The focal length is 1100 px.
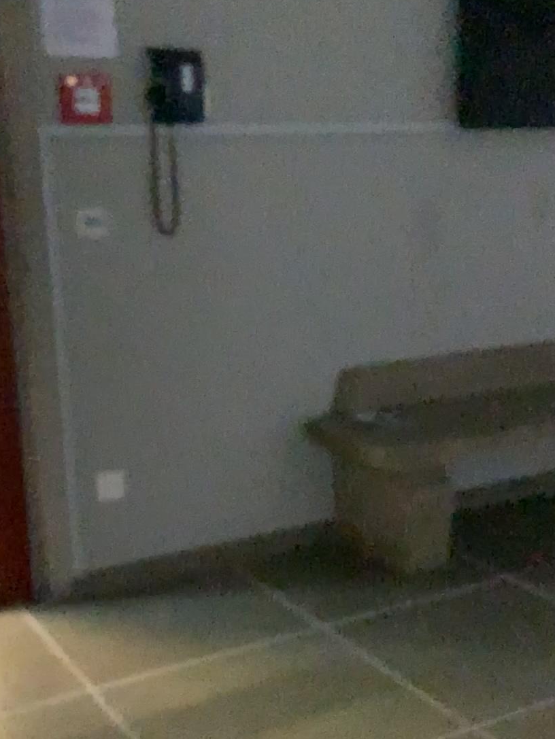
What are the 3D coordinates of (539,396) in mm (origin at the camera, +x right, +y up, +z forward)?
(936, -95, 3917)

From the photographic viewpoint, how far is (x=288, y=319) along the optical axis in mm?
3692

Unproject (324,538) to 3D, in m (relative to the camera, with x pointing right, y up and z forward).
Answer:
(0.16, -0.59, 3.82)

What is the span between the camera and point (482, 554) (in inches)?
144

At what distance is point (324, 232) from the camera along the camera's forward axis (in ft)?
12.2

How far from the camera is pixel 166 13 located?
3.32m

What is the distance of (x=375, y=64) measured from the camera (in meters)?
3.70

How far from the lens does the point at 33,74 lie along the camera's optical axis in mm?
3172

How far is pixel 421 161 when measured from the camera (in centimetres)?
385

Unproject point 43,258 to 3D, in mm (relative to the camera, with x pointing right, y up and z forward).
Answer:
(-685, 325, 3265)

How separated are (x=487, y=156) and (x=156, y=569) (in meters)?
1.88

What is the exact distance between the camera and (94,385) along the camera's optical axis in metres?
3.39

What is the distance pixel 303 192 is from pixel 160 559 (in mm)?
1291

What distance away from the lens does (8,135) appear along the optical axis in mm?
3196

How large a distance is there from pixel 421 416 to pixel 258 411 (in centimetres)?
55

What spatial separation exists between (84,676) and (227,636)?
435 millimetres
